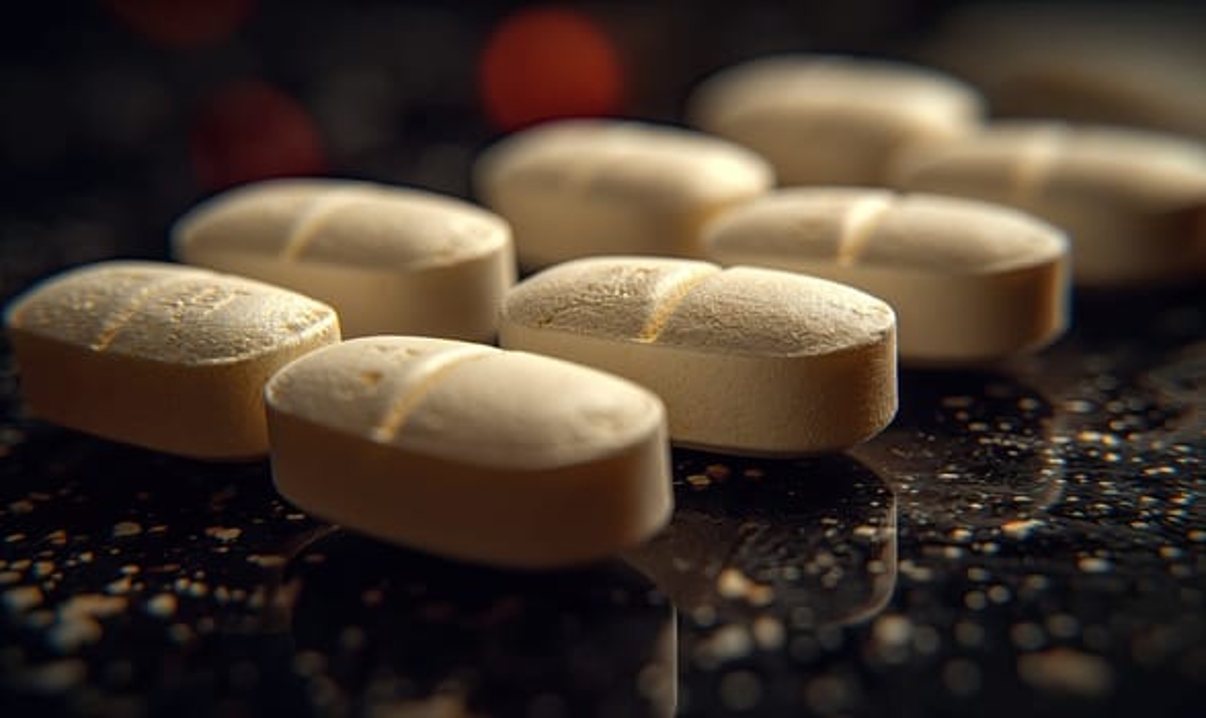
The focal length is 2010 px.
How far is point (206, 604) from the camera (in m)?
0.08
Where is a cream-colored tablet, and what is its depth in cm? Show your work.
Location: (470, 452)
Edges: (269, 419), (667, 481)
Size in the image = √((667 - 269)² + (481 - 419)²) = 403 px
Actual size ≈ 1.6 cm
Distance from the camera = focal length · actual size / size in the image = 2010 · 1.6 / 403 = 8.0 cm
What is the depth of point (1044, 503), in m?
0.09
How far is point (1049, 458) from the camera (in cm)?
9.3
